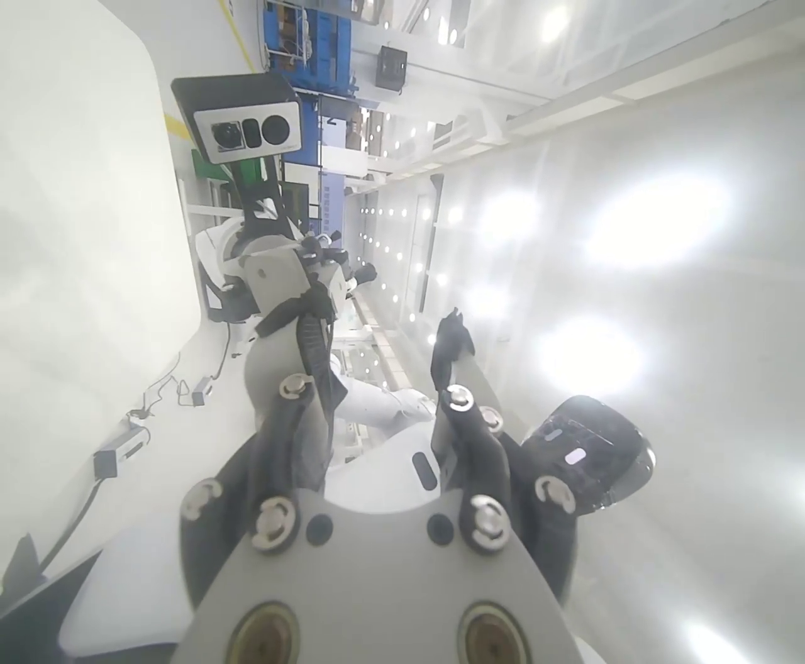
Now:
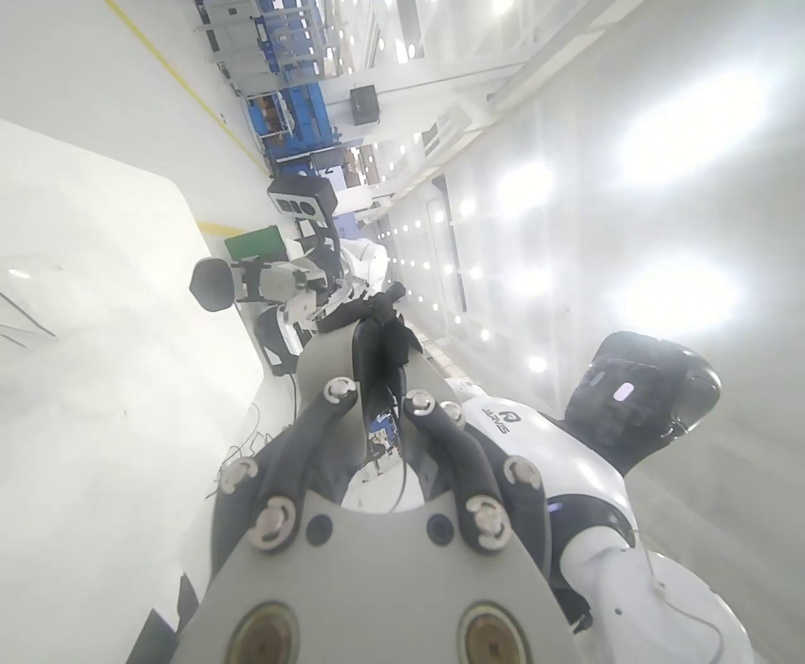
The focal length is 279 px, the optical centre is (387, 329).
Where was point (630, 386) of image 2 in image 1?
[582, 452]
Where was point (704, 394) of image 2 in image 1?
[641, 475]
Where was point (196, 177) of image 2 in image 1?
[175, 60]
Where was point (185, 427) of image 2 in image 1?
[75, 378]
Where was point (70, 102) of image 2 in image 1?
out of view
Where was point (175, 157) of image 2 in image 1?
[154, 24]
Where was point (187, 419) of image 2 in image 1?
[79, 368]
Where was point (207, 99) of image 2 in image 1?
out of view
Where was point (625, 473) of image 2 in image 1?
hidden
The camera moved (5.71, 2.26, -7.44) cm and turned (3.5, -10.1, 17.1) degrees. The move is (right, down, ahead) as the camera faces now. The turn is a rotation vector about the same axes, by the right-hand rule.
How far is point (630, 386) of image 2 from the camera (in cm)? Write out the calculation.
In image 1: (582, 452)
Lens distortion: small
With the camera's turn undone = (582, 452) rotated by (-3.5, 10.1, -17.1) degrees = (711, 412)
Shift in x = 711 - 630 = 81 px
Pixels from centre = 711 - 387 = 324 px
Depth = (focal length · move right - pixels from centre · move ahead) / shift = (279 · 5.71 - 324 · (-7.44)) / 81 = (1593.09 - (-2410.56)) / 81 = 4003.65 / 81 = 49.4 cm
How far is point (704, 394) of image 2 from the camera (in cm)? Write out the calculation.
In image 1: (641, 475)
Lens distortion: small
With the camera's turn undone = (641, 475) rotated by (-3.5, 10.1, -17.1) degrees = (807, 422)
Shift in x = 807 - 704 = 103 px
Pixels from centre = 807 - 387 = 420 px
Depth = (focal length · move right - pixels from centre · move ahead) / shift = (279 · 5.71 - 420 · (-7.44)) / 103 = (1593.09 - (-3124.8)) / 103 = 4717.89 / 103 = 45.8 cm
